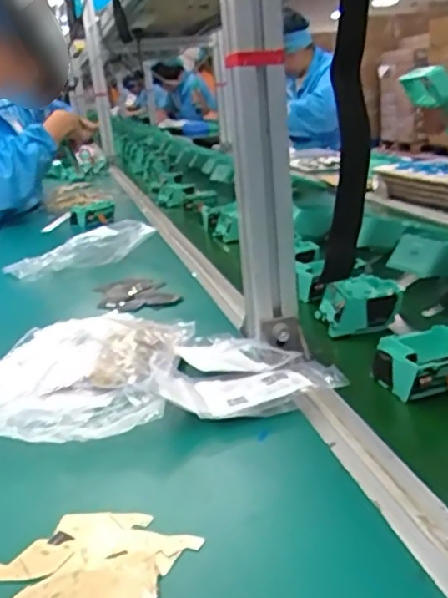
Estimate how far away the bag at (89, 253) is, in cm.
99.6
